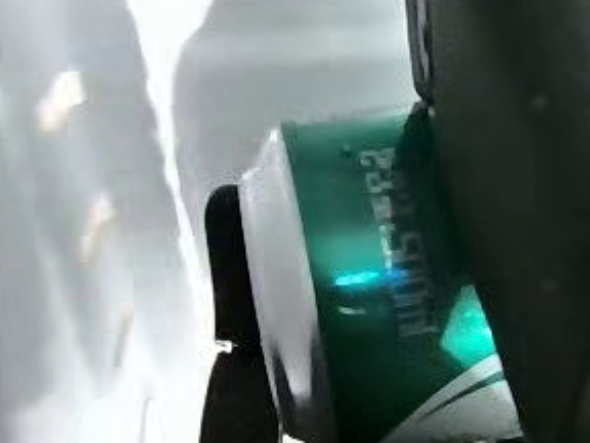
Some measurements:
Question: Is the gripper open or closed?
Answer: It's hard to tell from this view whether the gripper is open or closed.

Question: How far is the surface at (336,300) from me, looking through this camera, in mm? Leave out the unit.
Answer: 77

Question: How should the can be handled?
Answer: Grip it gently around its side so the thin wall isn't crushed.

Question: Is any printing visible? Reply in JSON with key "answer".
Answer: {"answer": "yes"}

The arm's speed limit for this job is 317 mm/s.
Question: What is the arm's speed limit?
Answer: The arm's speed limit is 317 mm/s.

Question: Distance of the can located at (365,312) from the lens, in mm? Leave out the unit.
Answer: 77

